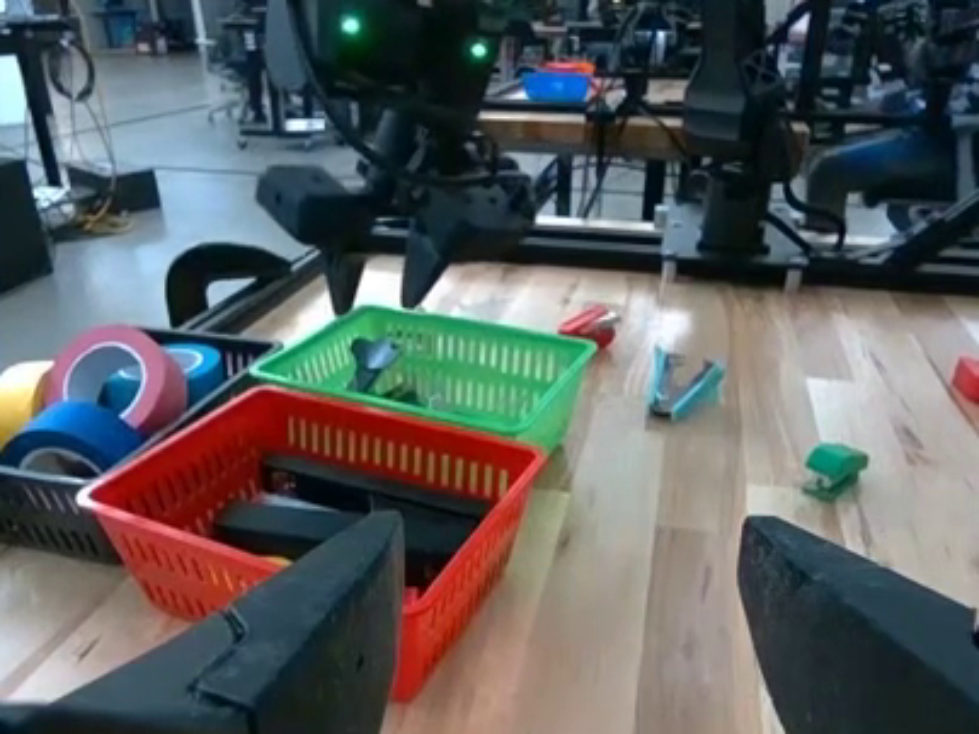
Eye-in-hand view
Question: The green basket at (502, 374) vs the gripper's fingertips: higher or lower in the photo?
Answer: higher

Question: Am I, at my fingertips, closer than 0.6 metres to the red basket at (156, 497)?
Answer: yes

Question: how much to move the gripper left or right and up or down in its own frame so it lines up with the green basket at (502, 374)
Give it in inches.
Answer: left 0.5 inches and down 2.8 inches

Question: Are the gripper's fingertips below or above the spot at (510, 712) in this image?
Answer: above

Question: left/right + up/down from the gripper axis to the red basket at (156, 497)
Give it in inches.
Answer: left 6.3 inches and down 3.4 inches

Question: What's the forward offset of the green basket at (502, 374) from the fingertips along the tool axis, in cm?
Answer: 34.4 centimetres

